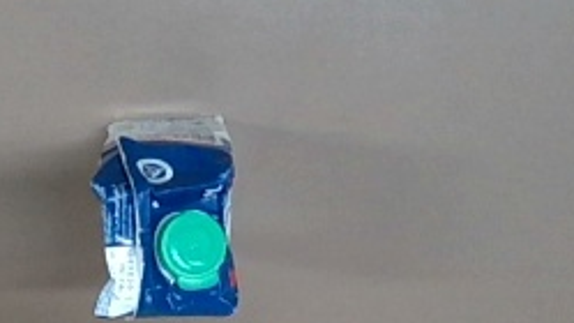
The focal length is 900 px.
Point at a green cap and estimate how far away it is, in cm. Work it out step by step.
Position in the image: (190, 238)
Opposite edges: (192, 211), (192, 289)
Span in pixels = 289 - 211 = 78 px
Actual span ≈ 3.5 cm
Distance from the camera = focal length * actual span / span in pixels = 900 * 3.5 / 78 = 40.4 cm
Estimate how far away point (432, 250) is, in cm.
60.6
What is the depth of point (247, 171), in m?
0.597
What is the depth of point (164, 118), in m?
0.590
